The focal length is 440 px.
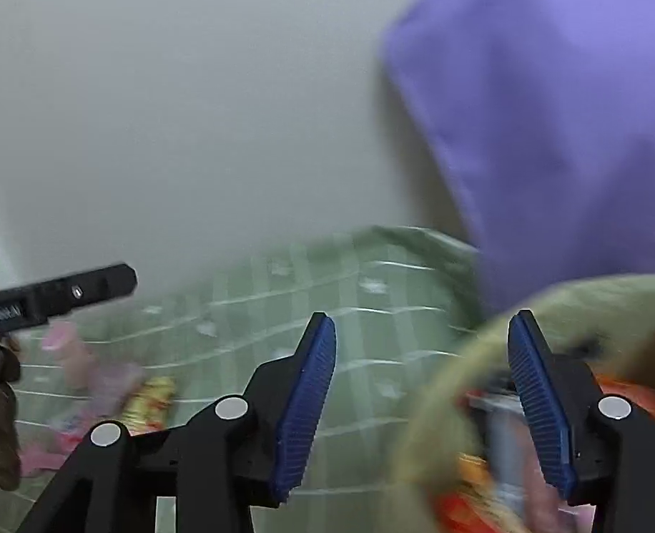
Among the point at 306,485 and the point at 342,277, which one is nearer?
the point at 306,485

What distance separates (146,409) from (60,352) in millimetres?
143

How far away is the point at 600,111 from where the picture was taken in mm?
235

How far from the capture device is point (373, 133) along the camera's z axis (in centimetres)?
38.8

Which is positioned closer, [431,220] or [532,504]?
[532,504]

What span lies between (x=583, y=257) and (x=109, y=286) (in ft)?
0.976

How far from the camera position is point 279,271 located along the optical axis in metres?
0.442

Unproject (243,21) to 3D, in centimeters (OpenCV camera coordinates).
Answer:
(-8.3, -20.9, 34.4)

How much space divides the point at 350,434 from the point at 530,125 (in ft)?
0.867

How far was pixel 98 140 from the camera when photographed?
0.420m

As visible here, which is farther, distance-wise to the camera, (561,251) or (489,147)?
(489,147)

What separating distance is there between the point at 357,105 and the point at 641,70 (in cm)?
24.0

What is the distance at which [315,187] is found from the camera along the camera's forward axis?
1.388ft

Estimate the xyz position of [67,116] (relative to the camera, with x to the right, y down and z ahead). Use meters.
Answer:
(-0.296, -0.149, 0.408)

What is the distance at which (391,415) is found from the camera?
0.322 metres

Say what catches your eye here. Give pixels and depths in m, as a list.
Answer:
- trash-filled basket [440,419]: 0.212 m

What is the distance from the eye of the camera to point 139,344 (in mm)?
511

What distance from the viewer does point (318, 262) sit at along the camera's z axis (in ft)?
1.413
